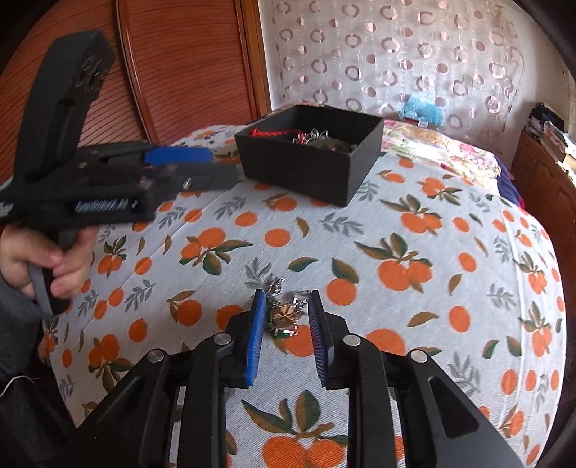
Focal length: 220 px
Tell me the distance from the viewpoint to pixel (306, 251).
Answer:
172 mm
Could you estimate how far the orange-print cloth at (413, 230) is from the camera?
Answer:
175 mm
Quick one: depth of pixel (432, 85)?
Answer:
1181 mm
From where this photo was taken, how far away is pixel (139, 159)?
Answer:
144 mm
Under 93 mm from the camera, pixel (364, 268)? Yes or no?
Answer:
no
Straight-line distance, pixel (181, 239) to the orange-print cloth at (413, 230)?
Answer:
215 mm
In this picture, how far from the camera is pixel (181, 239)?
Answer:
197 mm
